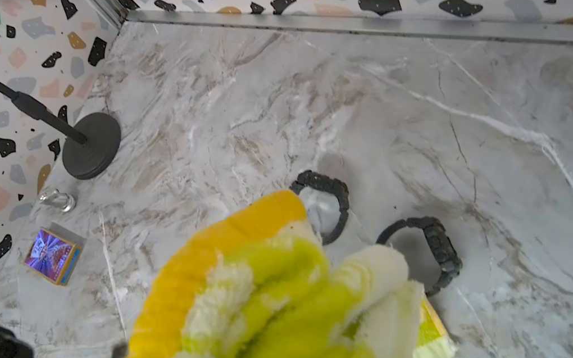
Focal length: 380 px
Please report the distance between the lens and the spot at pixel [54, 141].
A. 1.278 metres
B. 0.379 metres
C. 0.696 metres
D. 0.207 metres

C

Please report the distance between the lens and the spot at pixel [536, 246].
A. 0.392 metres
B. 0.236 metres
C. 0.651 metres
D. 1.081 metres

A

Please report the distance between the lens and the spot at pixel [468, 255].
A. 0.224 metres
B. 0.405 metres

B

Please report the distance between the lens and the spot at pixel [441, 59].
A. 0.766 metres
B. 0.492 metres
C. 0.316 metres

B

Please report the distance between the lens and the spot at pixel [310, 61].
A. 0.549 metres
B. 1.036 metres

A

Please report the distance between the lens and the spot at pixel [10, 28].
A. 0.589 metres
B. 2.818 metres
C. 1.288 metres
D. 6.164 metres

A

Depth of the spot at pixel [174, 189] from the viewer?
A. 0.540 metres
B. 1.183 metres

A

